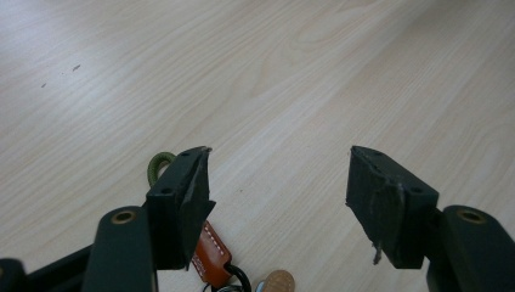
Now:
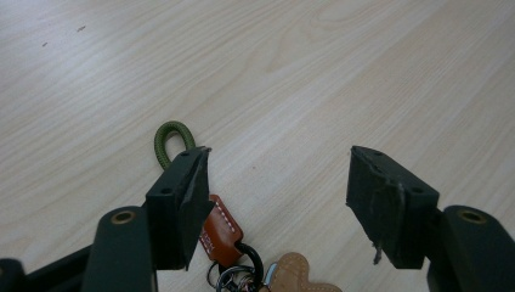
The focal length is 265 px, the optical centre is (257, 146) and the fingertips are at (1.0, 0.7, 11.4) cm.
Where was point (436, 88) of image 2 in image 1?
[411, 101]
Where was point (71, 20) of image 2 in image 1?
[67, 59]
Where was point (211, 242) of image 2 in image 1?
[203, 265]
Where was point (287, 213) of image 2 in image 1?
[273, 232]
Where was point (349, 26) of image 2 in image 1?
[326, 46]
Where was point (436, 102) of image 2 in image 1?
[412, 115]
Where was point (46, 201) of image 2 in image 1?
[51, 235]
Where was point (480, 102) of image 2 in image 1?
[453, 112]
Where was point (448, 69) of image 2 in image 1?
[422, 82]
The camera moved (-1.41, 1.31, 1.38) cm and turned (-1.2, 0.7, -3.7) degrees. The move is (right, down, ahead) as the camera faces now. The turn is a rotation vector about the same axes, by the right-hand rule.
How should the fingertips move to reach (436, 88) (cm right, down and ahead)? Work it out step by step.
Match in image 1: (411, 101)
Lens distortion: small
Without the rotation = (411, 101) rotated by (1.2, -0.7, 3.7) degrees = (410, 106)
Parallax in x = 410 - 436 = -26 px
Pixels from centre = 410 - 257 = 153 px
Depth = (focal length · move right - pixels from centre · move ahead) / parallax = (265 · (-1.41) - 153 · 1.38) / (-26) = (-373.65 - 211.14) / (-26) = -584.79 / (-26) = 22.5 cm
Right of the camera ≈ 15.4 cm
Down from the camera ≈ -5.0 cm
Offset = (right, down, depth) - fingertips = (15.4, -5.0, 22.5) - (1.0, 0.7, 11.4) = (14.4, -5.7, 11.1) cm
Would closing now pinch that exact spot? no
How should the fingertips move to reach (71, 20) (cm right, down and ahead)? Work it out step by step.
Match in image 1: (67, 59)
Lens distortion: small
Without the rotation = (67, 59) rotated by (1.2, -0.7, 3.7) degrees = (67, 40)
Parallax in y = 40 - 20 = 20 px
Pixels from centre = 40 - 146 = -106 px
Depth = (focal length · move down - pixels from centre · move ahead) / parallax = (265 · 1.31 - (-106) · 1.38) / 20 = (347.15 - (-146.28)) / 20 = 493.43 / 20 = 24.7 cm
Right of the camera ≈ -17.7 cm
Down from the camera ≈ -11.9 cm
Offset = (right, down, depth) - fingertips = (-17.7, -11.9, 24.7) - (1.0, 0.7, 11.4) = (-18.7, -12.6, 13.3) cm
Would closing now pinch that exact spot? no
